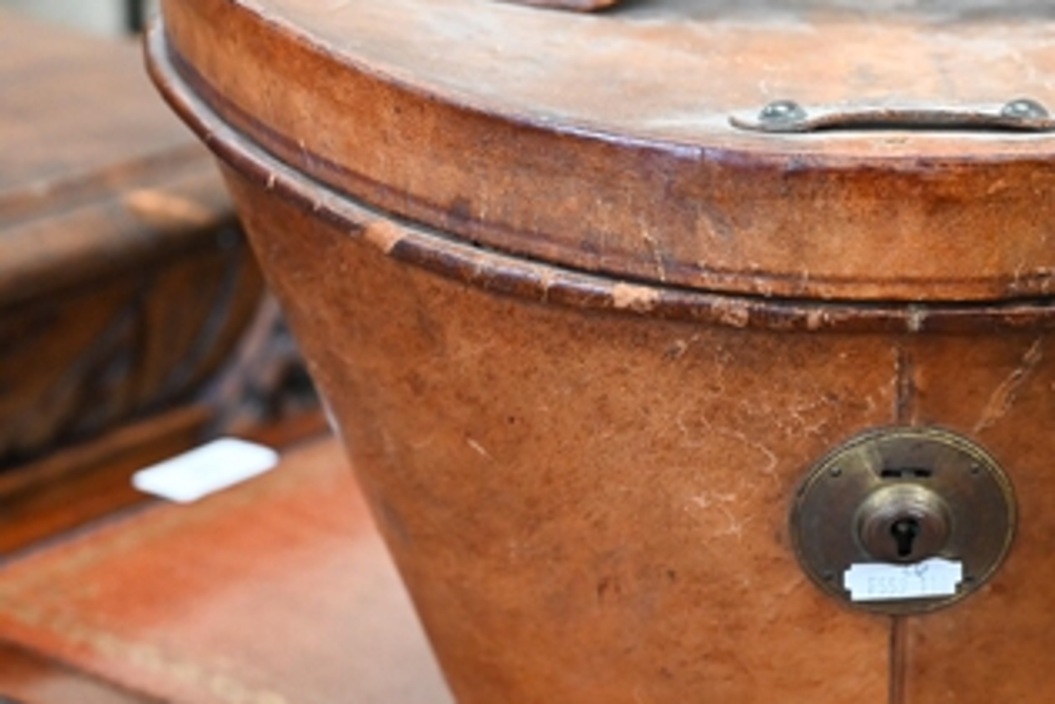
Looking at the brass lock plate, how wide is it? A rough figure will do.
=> 0.05 m
